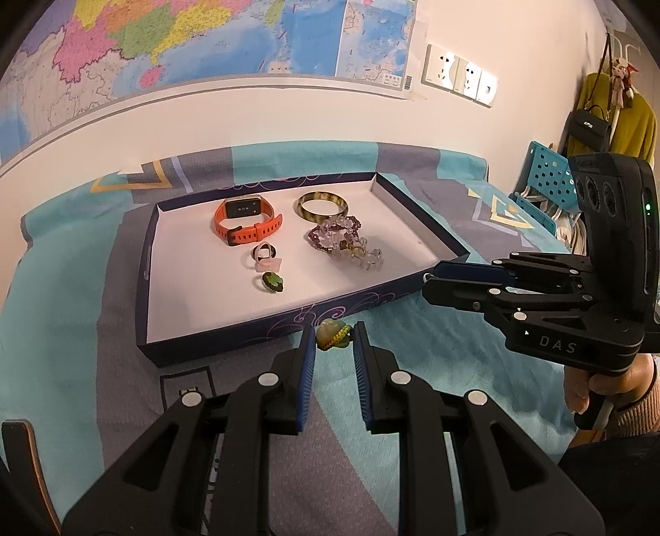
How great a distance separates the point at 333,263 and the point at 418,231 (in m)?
0.123

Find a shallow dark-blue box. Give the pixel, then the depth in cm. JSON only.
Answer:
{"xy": [142, 289], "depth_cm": 15.5}

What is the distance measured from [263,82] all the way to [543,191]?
35.95 inches

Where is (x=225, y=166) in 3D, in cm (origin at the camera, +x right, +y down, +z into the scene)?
(-15.7, -14.7, 33.2)

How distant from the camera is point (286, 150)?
0.360m

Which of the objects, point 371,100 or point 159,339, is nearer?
point 159,339

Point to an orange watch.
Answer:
(248, 225)

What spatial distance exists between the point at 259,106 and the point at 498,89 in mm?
580

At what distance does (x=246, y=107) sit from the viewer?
304mm

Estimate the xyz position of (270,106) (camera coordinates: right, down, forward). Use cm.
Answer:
(-9.2, -23.8, 31.7)

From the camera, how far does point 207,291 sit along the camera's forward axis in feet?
0.641

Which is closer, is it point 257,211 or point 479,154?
point 257,211

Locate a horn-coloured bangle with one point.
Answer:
[323,205]

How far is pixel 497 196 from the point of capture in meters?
0.459

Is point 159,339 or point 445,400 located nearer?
point 445,400

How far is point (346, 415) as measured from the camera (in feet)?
0.470

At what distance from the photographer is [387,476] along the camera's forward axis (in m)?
0.113

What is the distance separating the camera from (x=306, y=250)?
9.77 inches

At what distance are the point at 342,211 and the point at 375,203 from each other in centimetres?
6.9

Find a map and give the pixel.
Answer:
(165, 45)

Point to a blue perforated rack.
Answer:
[545, 175]

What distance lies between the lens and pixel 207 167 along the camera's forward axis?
319mm
